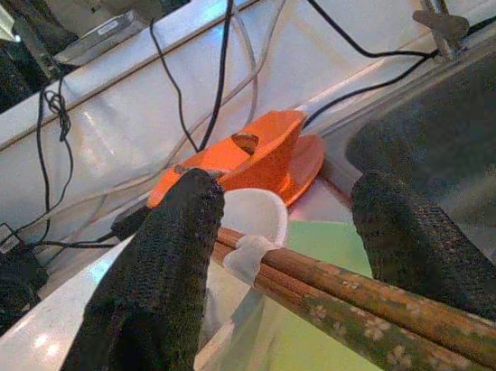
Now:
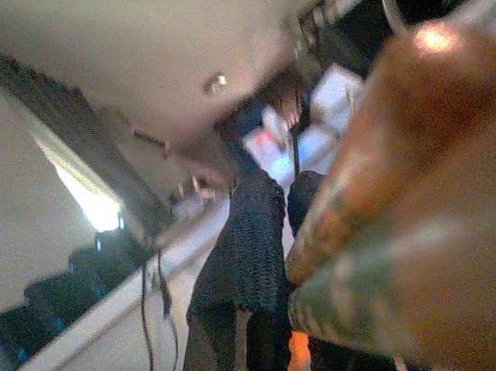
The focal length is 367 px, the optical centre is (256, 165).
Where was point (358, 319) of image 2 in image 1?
on the gripper
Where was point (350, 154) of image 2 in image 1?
moved
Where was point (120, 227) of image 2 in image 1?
[15, 41]
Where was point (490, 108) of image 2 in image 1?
out of view
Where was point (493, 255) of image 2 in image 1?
out of view
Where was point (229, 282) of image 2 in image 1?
on the gripper
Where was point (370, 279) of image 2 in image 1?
on the gripper
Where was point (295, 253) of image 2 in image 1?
on the gripper
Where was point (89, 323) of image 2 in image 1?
out of view
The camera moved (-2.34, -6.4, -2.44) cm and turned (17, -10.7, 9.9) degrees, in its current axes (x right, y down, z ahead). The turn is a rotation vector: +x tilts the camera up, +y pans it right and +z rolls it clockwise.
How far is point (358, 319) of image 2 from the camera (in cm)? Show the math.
Match in image 1: it moves with the camera, so can't triangulate
Estimated depth ≈ 4.4 cm
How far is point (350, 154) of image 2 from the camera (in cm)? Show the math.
Match in image 1: it moved, so can't triangulate
Estimated depth ≈ 4.4 cm
